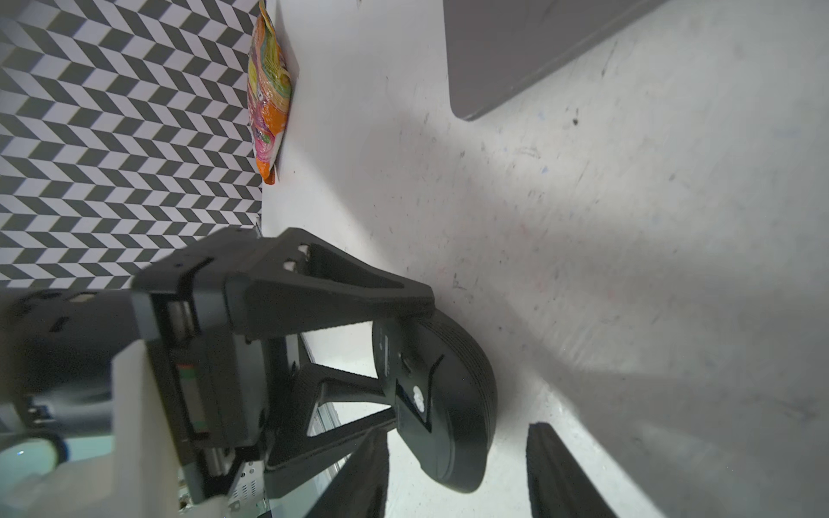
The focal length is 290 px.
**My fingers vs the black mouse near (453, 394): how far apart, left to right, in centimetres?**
Right: 0.6 cm.

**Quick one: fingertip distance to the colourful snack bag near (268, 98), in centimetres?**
35.7 cm.

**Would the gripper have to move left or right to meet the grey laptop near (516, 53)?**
Right.

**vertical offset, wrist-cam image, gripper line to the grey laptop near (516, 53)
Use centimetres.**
Up: 10.5 cm.

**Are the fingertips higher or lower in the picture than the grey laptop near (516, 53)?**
Lower.

